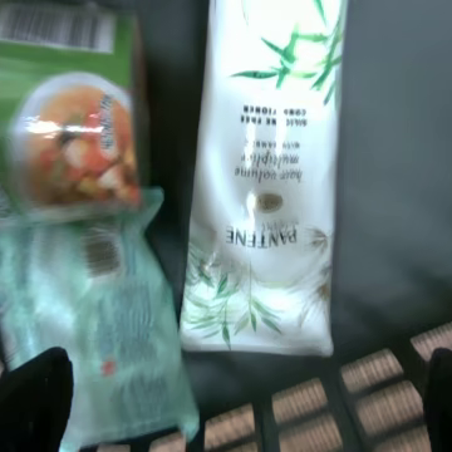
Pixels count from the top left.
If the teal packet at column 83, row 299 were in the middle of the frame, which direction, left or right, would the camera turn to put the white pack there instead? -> right
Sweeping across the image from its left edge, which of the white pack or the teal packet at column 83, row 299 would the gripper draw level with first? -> the teal packet
